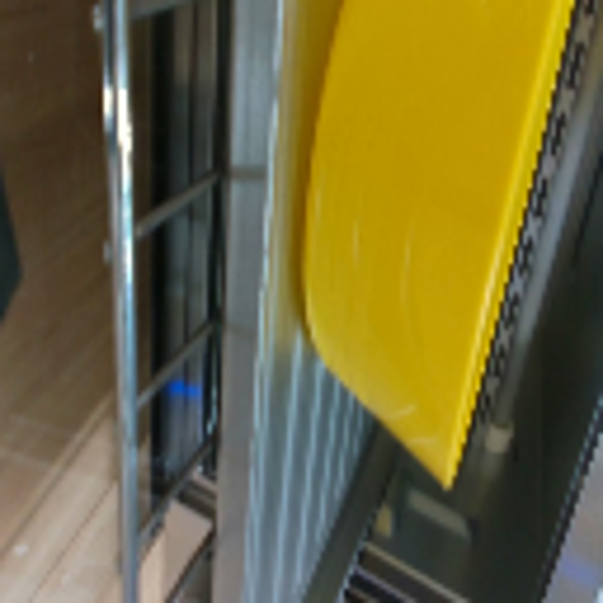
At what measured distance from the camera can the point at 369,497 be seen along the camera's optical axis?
0.289m

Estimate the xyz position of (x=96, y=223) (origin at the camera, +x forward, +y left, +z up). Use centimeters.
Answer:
(22.7, 8.0, 2.2)

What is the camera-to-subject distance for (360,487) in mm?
290

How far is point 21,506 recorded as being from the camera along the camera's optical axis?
21.8 cm

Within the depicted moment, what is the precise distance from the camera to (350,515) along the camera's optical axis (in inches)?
10.93

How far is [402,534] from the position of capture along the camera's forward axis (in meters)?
0.295

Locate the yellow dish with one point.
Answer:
[426, 214]

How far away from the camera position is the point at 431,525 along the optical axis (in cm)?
30.0

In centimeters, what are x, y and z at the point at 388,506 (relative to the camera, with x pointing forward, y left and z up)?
(30.1, -4.5, -8.0)

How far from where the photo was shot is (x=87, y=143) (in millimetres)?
212

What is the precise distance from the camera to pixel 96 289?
9.29 inches
